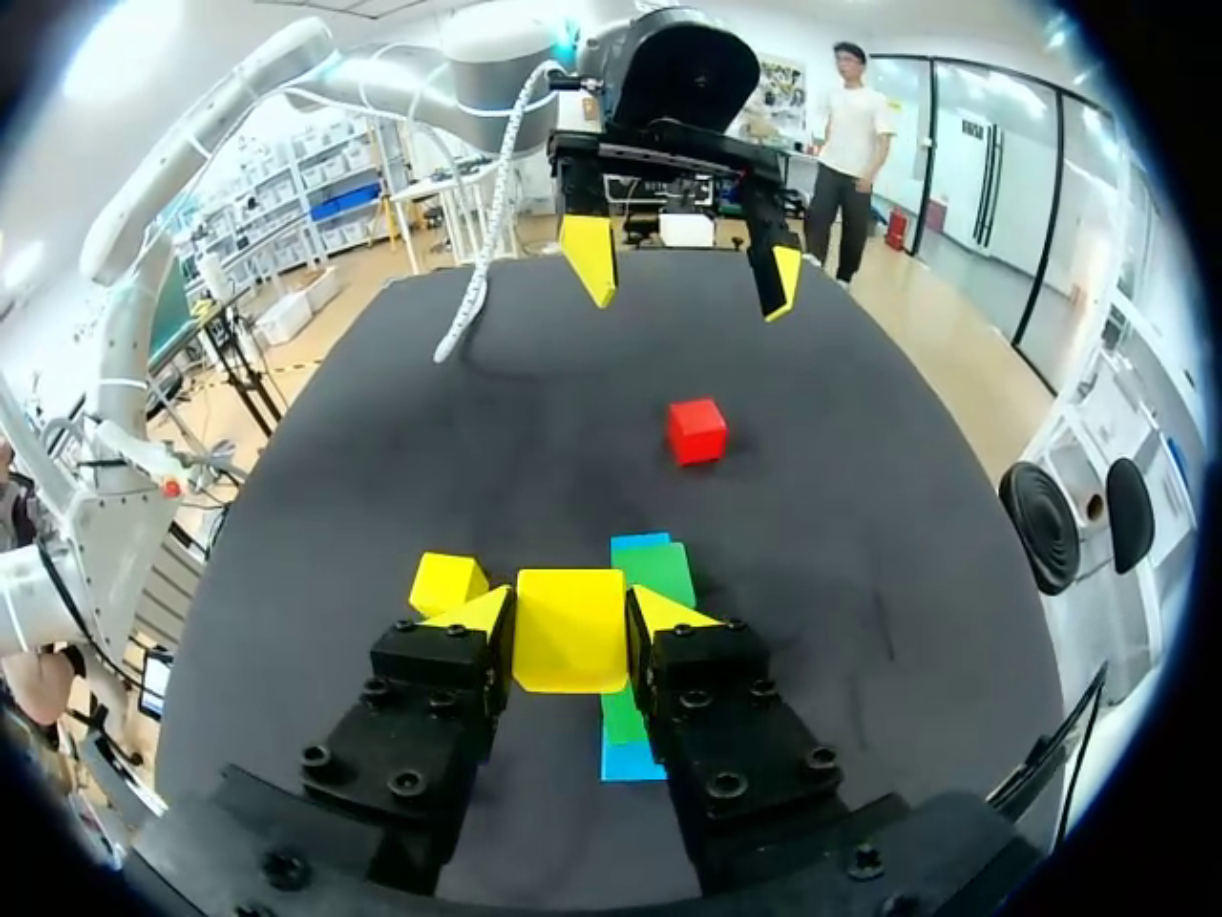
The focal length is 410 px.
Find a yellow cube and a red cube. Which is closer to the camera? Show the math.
Yellow cube: pixel (447, 581), depth ≈ 18.4 cm
Red cube: pixel (697, 425), depth ≈ 24.9 cm
Depths: 18.4 < 24.9
Closer: yellow cube
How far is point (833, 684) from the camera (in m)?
0.152
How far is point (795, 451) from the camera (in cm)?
26.2
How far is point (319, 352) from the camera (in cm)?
201.7
